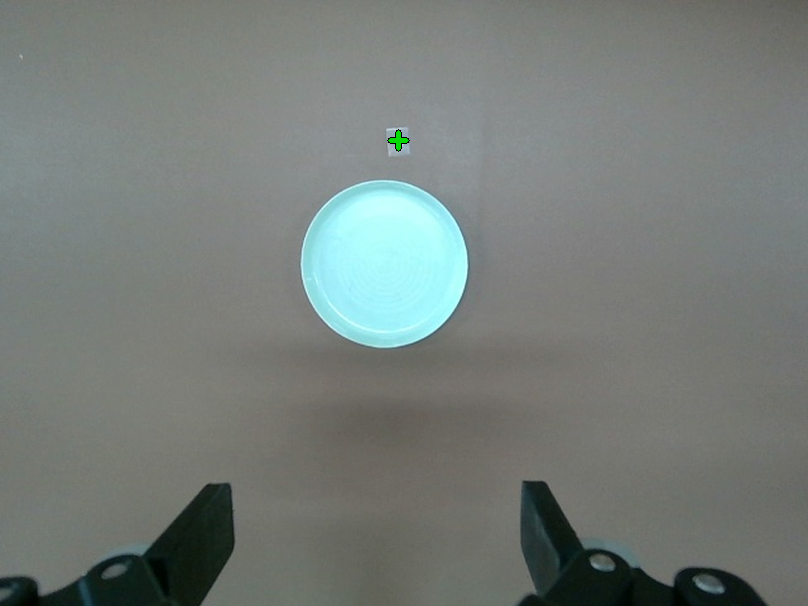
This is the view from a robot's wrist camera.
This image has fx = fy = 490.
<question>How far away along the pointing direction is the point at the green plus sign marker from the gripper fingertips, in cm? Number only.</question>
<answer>39</answer>
